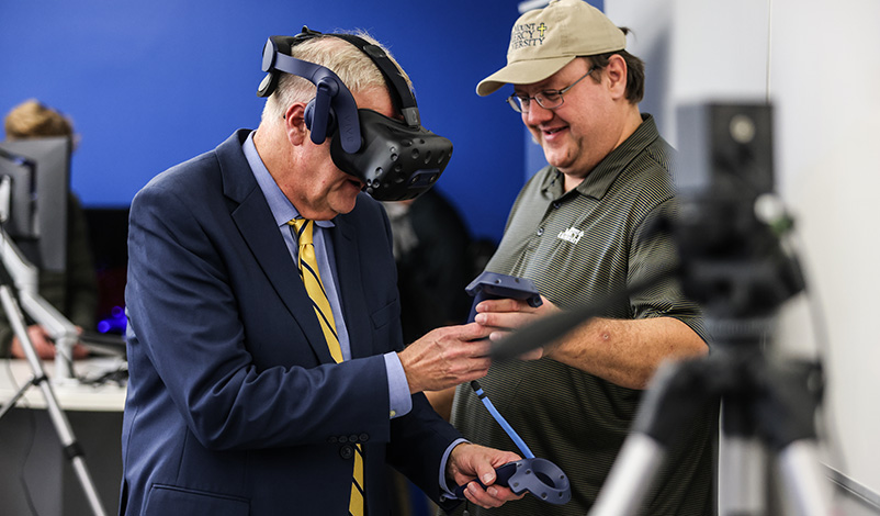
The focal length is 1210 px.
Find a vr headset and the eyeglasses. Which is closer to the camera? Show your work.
Vr headset: at (362, 130), depth: about 150.8 cm
Eyeglasses: at (543, 97), depth: about 188.2 cm
Depths: 150.8 < 188.2
Closer: vr headset
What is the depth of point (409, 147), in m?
1.497
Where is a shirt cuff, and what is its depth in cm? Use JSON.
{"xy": [397, 387], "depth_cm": 148.6}
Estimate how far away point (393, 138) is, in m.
1.497
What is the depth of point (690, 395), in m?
0.979
